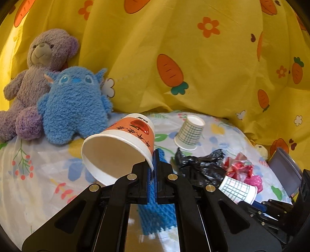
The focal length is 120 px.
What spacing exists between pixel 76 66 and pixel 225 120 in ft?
2.002

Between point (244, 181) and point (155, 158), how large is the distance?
0.254 meters

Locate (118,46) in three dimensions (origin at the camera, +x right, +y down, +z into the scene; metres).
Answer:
(-0.102, -0.222, 0.276)

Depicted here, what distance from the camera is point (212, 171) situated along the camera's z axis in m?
0.191

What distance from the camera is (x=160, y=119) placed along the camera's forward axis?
0.391m

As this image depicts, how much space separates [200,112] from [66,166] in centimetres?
47.4

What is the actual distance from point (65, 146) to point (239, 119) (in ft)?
2.065

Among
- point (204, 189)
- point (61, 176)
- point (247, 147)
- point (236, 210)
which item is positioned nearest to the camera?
point (236, 210)

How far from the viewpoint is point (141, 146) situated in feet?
0.323

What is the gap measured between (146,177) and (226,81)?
0.419m

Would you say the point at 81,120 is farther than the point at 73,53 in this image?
No

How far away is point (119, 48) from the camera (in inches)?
10.93

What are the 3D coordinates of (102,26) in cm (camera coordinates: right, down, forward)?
(-14.0, -26.8, 22.0)

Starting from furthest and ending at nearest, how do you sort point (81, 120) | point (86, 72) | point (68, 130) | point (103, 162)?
point (86, 72)
point (81, 120)
point (68, 130)
point (103, 162)

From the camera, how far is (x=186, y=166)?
0.732ft

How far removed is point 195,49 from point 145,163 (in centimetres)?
40.0

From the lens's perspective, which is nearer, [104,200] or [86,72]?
[104,200]

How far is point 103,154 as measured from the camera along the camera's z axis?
0.425 ft

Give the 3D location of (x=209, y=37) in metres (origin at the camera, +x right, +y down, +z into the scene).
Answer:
(0.185, -0.296, 0.298)

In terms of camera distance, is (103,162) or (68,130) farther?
(68,130)

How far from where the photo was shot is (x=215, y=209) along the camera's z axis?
0.048 meters

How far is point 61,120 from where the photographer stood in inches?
7.69

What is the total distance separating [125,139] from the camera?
0.092m
